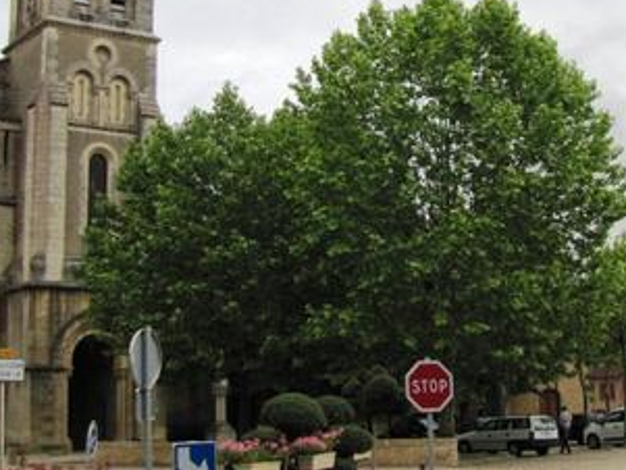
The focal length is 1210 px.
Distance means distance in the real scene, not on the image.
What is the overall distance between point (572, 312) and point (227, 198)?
11.3 m

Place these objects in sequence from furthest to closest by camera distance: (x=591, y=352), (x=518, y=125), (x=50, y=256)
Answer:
1. (x=50, y=256)
2. (x=591, y=352)
3. (x=518, y=125)

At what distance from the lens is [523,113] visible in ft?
110

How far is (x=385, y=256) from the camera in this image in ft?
104

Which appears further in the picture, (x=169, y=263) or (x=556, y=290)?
(x=169, y=263)

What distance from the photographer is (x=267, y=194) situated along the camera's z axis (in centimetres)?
3785

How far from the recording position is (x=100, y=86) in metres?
49.9

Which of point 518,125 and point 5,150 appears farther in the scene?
point 5,150

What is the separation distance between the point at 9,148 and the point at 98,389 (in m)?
10.3

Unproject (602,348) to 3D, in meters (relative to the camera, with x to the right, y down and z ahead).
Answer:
(10.15, 3.97, 42.58)

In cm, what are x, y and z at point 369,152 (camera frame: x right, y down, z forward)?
(152, -223, 3277)

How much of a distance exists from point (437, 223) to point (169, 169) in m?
11.5

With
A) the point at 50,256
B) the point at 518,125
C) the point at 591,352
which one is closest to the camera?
the point at 518,125

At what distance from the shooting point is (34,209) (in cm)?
4744

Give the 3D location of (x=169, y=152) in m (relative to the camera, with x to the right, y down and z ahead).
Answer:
(-4.76, -2.74, 40.30)

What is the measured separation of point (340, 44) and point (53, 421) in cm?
1874

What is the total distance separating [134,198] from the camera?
135 ft

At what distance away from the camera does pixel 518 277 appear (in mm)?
30953

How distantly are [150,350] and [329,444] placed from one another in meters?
4.34

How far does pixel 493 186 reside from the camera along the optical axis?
105 feet

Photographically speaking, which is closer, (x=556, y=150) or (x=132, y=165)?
(x=556, y=150)

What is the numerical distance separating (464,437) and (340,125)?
47.1 ft

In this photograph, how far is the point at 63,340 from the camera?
46.1m
